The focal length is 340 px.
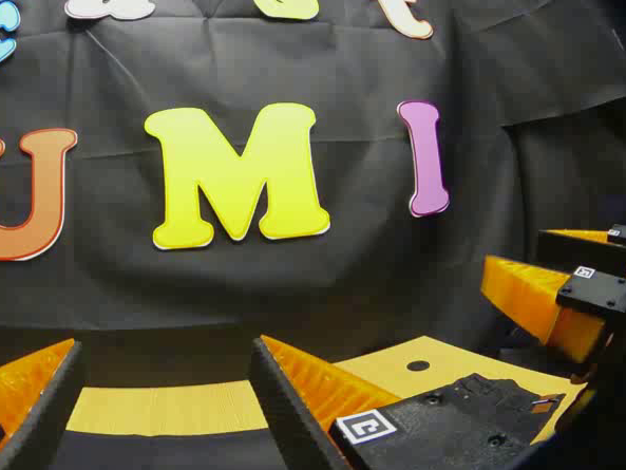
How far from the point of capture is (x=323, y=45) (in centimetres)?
74.7

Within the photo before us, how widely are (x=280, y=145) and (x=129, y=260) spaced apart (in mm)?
392

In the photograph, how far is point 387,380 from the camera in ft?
2.210

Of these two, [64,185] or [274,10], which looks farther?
[274,10]

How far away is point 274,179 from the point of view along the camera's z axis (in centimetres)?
65.6

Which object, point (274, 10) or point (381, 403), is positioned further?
point (274, 10)

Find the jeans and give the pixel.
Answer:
(492, 398)

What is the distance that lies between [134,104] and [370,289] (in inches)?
27.08

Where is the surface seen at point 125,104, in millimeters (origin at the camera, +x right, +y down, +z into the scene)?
(-355, -301, 547)

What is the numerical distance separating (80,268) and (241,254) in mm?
313

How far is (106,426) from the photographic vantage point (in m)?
0.480

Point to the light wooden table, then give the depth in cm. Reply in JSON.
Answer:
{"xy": [166, 409], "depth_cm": 57.5}

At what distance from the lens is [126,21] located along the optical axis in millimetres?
554

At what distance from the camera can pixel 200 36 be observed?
0.623m

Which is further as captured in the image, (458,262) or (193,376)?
(458,262)

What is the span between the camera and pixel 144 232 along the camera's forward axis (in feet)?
1.821

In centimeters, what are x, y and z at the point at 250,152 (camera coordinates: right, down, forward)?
(-11.6, -18.2, 63.4)

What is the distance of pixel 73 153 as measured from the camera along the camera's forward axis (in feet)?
1.680

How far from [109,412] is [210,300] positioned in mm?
358
